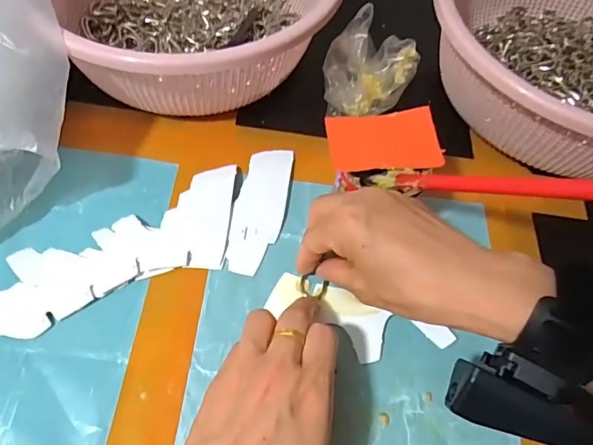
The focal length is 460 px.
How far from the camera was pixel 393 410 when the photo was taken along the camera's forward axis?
0.31 m

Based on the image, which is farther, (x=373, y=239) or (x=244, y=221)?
(x=244, y=221)

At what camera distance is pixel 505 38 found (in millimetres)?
477

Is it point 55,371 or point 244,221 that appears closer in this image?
point 55,371

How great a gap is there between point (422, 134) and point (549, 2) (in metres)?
0.33

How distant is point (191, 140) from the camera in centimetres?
42.1

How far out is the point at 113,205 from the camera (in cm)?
37.3

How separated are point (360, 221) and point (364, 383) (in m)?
0.12

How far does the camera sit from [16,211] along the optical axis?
34.0 centimetres

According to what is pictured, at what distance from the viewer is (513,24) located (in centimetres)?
50.9

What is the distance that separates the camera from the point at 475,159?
43.6 centimetres

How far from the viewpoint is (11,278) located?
0.33 meters

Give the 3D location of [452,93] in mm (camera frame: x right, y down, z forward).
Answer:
(148, -123, 447)

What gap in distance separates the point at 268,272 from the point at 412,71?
0.22 metres

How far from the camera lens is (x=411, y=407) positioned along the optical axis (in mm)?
311

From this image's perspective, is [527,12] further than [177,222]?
Yes

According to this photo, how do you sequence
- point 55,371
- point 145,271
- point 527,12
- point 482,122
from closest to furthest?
point 55,371
point 145,271
point 482,122
point 527,12

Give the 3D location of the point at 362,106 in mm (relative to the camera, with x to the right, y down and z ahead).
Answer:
(58, -103, 412)

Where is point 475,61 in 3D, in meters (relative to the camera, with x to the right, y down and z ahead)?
(0.140, -0.127, 0.369)

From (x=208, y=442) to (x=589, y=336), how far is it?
18.6 centimetres

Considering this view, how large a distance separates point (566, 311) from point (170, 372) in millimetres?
238

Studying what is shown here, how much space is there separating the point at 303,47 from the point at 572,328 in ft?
1.10

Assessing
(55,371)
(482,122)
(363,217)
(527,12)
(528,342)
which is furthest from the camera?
(527,12)
